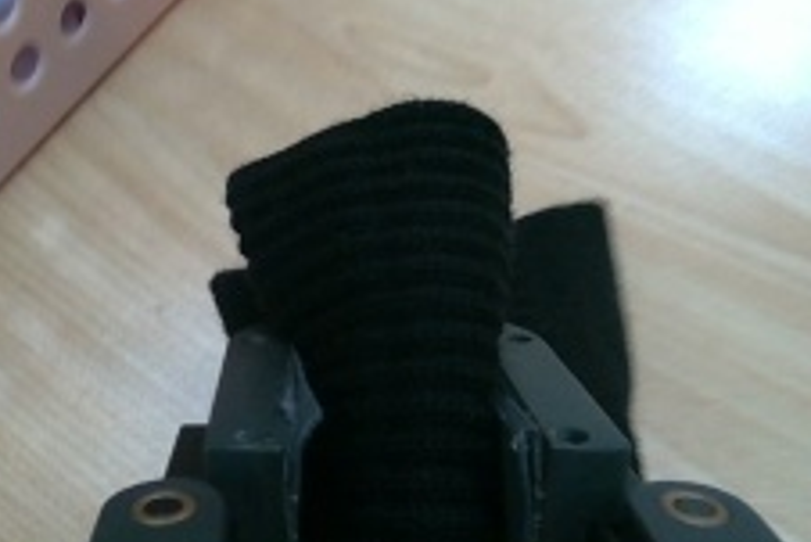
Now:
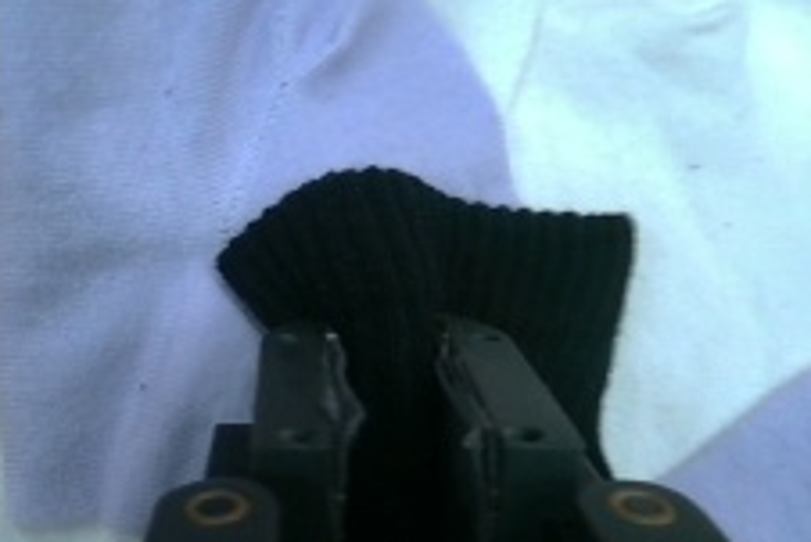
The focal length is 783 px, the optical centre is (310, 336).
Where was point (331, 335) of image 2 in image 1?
moved
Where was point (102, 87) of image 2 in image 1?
out of view
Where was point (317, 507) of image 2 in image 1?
on the gripper
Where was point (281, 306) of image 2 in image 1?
moved
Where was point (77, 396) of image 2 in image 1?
out of view
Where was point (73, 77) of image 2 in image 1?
out of view
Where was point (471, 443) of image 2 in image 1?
on the gripper
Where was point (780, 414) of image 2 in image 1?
out of view
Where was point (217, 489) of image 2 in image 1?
on the gripper
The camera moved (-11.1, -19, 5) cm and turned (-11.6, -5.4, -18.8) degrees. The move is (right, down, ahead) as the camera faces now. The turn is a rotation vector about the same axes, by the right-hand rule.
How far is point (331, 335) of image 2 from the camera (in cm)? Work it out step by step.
Match in image 1: it moved, so can't triangulate
Estimated depth ≈ 10.0 cm
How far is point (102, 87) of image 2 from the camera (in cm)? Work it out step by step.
Match in image 1: out of view, so can't triangulate
Estimated depth ≈ 10.5 cm
